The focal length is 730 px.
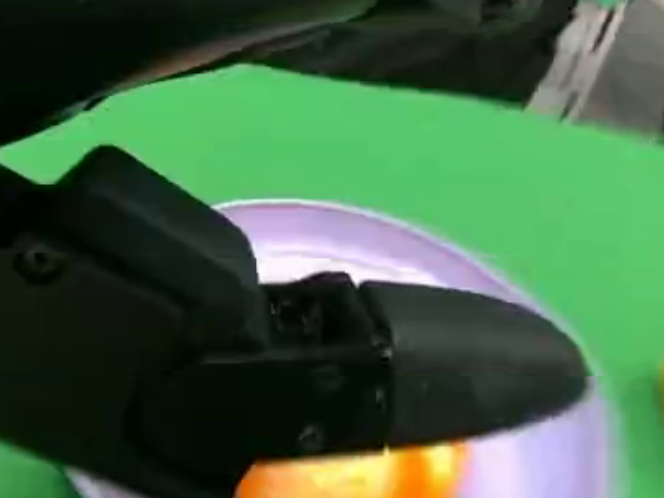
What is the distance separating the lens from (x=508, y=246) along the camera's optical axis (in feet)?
1.309

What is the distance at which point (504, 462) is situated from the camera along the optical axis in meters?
0.264

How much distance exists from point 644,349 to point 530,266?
7.3cm

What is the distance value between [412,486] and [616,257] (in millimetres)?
257

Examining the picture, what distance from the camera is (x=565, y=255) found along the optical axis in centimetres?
40.6

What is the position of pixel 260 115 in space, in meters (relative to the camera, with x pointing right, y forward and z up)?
(-0.044, 0.462, 0.085)

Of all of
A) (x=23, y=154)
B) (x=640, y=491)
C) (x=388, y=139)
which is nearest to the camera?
(x=640, y=491)

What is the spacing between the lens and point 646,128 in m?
2.615

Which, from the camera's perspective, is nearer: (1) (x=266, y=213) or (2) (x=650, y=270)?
(1) (x=266, y=213)

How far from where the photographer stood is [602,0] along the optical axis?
0.975 meters

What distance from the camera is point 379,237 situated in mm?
334

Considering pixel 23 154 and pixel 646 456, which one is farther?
pixel 23 154

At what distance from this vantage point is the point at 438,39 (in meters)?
1.006

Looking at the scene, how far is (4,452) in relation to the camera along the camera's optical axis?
0.230 meters

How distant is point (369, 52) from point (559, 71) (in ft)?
0.957

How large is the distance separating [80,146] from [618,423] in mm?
290

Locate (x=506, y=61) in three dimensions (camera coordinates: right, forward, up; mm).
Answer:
(256, 1036, 276)

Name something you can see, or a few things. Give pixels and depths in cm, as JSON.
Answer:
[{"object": "plate", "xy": [537, 497], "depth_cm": 24.8}]
